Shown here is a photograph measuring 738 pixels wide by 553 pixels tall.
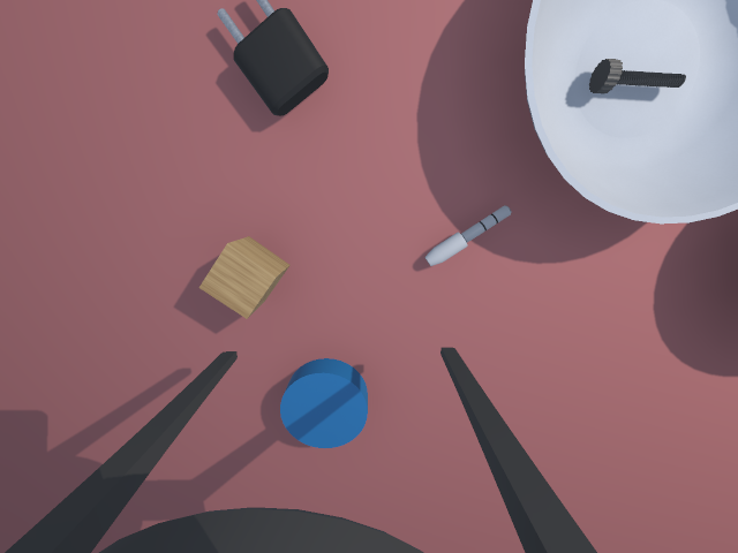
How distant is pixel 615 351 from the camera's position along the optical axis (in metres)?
0.202

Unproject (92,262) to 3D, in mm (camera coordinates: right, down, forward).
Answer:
(-167, -9, 188)

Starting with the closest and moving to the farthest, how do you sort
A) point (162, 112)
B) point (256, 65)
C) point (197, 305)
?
point (256, 65) < point (162, 112) < point (197, 305)

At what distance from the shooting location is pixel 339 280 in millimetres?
191

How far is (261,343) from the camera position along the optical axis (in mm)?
201

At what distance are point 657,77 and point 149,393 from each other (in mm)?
344

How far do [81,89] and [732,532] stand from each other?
1.742 feet

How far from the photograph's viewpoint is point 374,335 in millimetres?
199

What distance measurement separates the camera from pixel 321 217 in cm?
18.1

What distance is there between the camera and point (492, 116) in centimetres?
16.8

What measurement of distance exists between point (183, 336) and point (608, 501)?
12.86 inches

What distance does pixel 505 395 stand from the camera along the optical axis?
0.690ft

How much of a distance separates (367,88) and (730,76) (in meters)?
0.183

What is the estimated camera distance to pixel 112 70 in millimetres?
163

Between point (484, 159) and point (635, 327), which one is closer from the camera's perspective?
point (484, 159)

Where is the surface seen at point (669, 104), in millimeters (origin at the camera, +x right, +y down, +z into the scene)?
(158, -90, 163)

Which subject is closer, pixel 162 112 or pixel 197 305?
pixel 162 112

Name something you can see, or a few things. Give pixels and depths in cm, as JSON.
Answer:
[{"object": "cube", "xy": [243, 275], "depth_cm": 16.0}, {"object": "cap", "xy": [325, 403], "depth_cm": 19.1}, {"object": "bolt", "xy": [615, 75], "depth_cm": 14.7}, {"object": "plug", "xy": [465, 236], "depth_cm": 17.6}, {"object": "bowl", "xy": [639, 126], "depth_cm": 16.6}]
